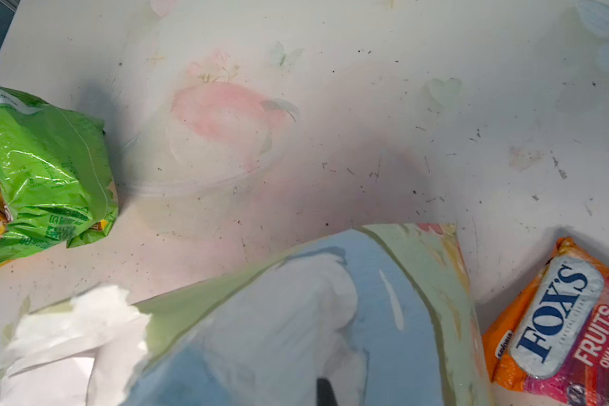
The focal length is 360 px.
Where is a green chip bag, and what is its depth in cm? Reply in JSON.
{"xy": [42, 143], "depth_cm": 37.5}
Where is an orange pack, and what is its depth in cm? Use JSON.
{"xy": [584, 343], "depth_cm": 25.9}
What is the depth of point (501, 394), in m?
0.31
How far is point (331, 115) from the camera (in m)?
0.42
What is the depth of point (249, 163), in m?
0.43
